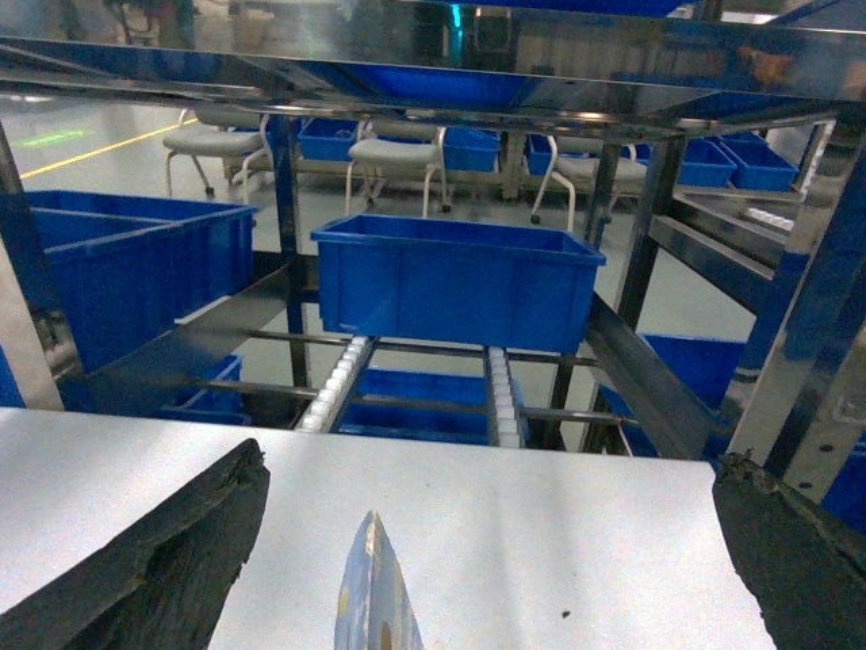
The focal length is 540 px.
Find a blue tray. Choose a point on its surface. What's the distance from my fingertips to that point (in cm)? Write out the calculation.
Where the fingertips would meet: pixel (496, 459), depth ≈ 10.1 cm
Blue tray: pixel (398, 276), depth ≈ 87.5 cm
Forward = object depth − fingertip depth = 87.5 − 10.1 = 77.4 cm
Right of the fingertips ≈ -9.0 cm
Down from the fingertips ≈ -12.0 cm
Distance = √(forward² + right² + down²) = √(77.4² + (-9.0)² + (-12.0)²) = 78.8 cm
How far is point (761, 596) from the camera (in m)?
0.088
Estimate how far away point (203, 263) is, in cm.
95.4
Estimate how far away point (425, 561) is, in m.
0.383
